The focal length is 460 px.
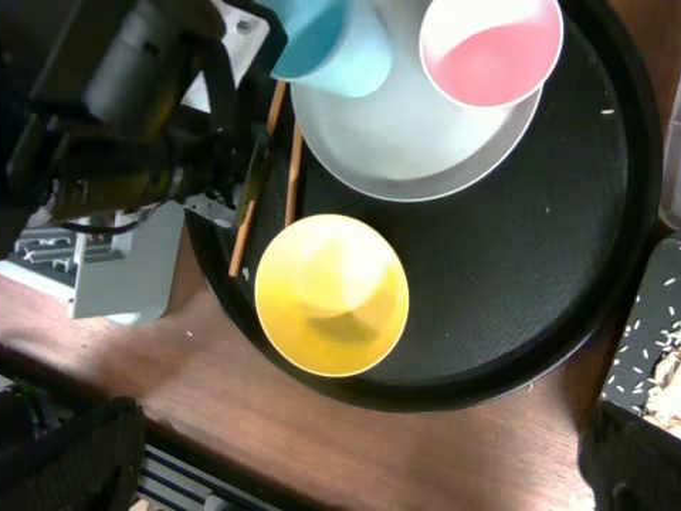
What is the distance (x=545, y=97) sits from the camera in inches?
12.74

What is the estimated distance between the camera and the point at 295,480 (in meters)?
0.424

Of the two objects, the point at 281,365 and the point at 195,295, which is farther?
the point at 195,295

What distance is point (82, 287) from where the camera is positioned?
0.333 m

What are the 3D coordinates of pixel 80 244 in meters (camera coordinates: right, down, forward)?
(-0.175, -0.007, 0.316)

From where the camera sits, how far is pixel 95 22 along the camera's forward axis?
156mm

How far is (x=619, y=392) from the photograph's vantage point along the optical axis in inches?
12.77

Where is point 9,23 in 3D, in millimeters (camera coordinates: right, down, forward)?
(-112, -79, 160)

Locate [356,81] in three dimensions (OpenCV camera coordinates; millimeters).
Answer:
(12, -124, 327)

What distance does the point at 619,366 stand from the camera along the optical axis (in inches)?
12.71

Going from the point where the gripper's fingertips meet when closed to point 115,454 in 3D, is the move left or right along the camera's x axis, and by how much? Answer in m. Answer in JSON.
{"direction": "left", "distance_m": 0.045}

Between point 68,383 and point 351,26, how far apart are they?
46.4cm

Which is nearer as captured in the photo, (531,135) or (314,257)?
(531,135)

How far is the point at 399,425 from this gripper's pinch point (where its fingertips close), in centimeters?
31.5

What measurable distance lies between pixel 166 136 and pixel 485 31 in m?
0.194

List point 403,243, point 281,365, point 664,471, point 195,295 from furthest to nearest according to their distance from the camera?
point 195,295 → point 281,365 → point 403,243 → point 664,471

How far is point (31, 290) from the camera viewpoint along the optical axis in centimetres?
50.4

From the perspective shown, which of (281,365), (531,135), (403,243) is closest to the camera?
(531,135)

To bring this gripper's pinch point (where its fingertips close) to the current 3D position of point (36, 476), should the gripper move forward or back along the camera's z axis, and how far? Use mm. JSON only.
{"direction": "back", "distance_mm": 29}

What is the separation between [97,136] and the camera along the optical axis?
19.8 centimetres

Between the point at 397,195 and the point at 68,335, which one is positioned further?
the point at 68,335

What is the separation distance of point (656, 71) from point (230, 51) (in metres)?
0.281

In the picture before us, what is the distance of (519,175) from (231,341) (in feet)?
0.946

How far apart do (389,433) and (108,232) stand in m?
0.268

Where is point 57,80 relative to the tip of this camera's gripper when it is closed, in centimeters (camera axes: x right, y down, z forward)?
(-10.2, -9.6, 6.8)

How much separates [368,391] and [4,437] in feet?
1.133

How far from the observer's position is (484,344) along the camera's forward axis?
35.5 cm
